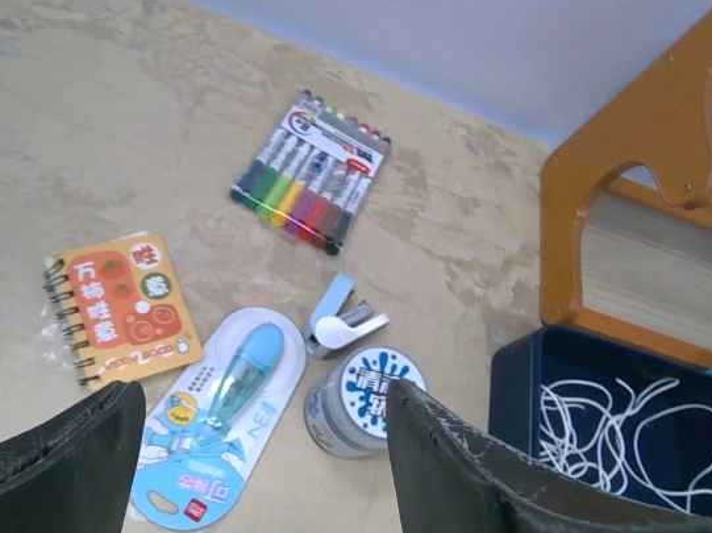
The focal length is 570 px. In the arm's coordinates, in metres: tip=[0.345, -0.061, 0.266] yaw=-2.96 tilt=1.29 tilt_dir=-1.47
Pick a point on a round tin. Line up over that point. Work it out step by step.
Round tin: at (344, 404)
Where the gripper would land: (177, 497)
Gap right in the image ≈ 0.091 m
Gap up in the image ≈ 0.050 m
Image right, in the arm's axes = (cos(yaw), sin(yaw)) = (cos(-2.96), sin(-2.96)) = (-0.984, -0.181)
Image up, in the arm's axes = (-sin(yaw), cos(yaw)) = (0.181, -0.984)
Move = gap right × image right + gap up × image up = 0.091 × (-0.984, -0.181) + 0.050 × (0.181, -0.984) = (-0.080, -0.066) m
Goal = tip + move = (0.345, -0.061) + (-0.080, -0.066) = (0.265, -0.127) m
Length of the move = √((-0.080)² + (-0.066)²) = 0.104 m
Already lined up (within 0.02 m)? 0.104 ≥ 0.02, so no
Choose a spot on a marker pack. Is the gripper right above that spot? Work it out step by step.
Marker pack: at (305, 180)
Where the gripper would land: (177, 497)
Gap right in the image ≈ 0.082 m
Gap up in the image ≈ 0.254 m
Image right, in the arm's axes = (cos(yaw), sin(yaw)) = (cos(-2.96), sin(-2.96)) = (-0.984, -0.181)
Image up, in the arm's axes = (-sin(yaw), cos(yaw)) = (0.181, -0.984)
Move = gap right × image right + gap up × image up = 0.082 × (-0.984, -0.181) + 0.254 × (0.181, -0.984) = (-0.035, -0.265) m
Goal = tip + move = (0.345, -0.061) + (-0.035, -0.265) = (0.310, -0.326) m
Length of the move = √((-0.035)² + (-0.265)²) = 0.267 m
Lined up (within 0.02 m)? 0.267 ≥ 0.02, so no
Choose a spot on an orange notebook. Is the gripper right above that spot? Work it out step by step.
Orange notebook: at (111, 286)
Where the gripper would land: (177, 497)
Gap right in the image ≈ -0.060 m
Gap up in the image ≈ 0.138 m
Image right, in the arm's axes = (cos(yaw), sin(yaw)) = (cos(-2.96), sin(-2.96)) = (-0.984, -0.181)
Image up, in the arm's axes = (-sin(yaw), cos(yaw)) = (0.181, -0.984)
Move = gap right × image right + gap up × image up = -0.060 × (-0.984, -0.181) + 0.138 × (0.181, -0.984) = (0.084, -0.125) m
Goal = tip + move = (0.345, -0.061) + (0.084, -0.125) = (0.429, -0.186) m
Length of the move = √(0.084² + (-0.125)²) = 0.151 m
Lined up (within 0.02 m)? 0.151 ≥ 0.02, so no
